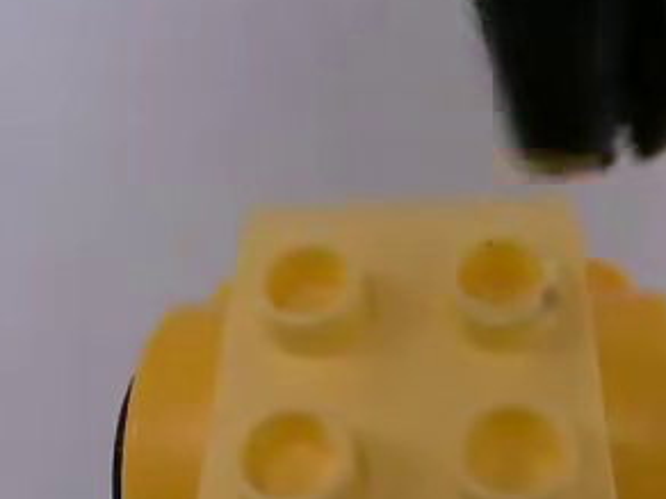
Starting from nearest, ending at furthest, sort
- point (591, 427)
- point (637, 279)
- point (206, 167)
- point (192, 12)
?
point (591, 427), point (637, 279), point (206, 167), point (192, 12)

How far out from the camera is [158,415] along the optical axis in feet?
0.276

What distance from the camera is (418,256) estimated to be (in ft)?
0.261

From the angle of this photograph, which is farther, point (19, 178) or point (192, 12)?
point (192, 12)

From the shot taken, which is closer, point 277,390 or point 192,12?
point 277,390

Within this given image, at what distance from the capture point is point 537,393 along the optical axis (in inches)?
2.77

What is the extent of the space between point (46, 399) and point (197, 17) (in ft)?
0.269

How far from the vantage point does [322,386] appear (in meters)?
0.073

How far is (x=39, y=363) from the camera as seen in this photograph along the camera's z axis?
0.132 metres

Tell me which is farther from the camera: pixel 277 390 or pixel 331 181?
pixel 331 181

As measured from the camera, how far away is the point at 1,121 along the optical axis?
165mm

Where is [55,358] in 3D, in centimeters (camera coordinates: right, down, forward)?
(-3.9, 1.6, 13.2)

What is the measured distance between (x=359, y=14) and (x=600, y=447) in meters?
0.119

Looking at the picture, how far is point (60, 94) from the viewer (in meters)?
0.167

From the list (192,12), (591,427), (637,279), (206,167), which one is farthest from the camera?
(192,12)

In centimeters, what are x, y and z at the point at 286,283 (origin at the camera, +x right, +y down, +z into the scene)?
(-0.4, 0.3, 7.9)

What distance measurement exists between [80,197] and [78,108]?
0.021 meters

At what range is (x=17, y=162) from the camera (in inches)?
6.21

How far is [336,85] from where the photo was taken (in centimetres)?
15.9

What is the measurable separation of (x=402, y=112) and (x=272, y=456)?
0.305 ft

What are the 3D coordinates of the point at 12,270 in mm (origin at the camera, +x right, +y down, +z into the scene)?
(-49, 3, 144)
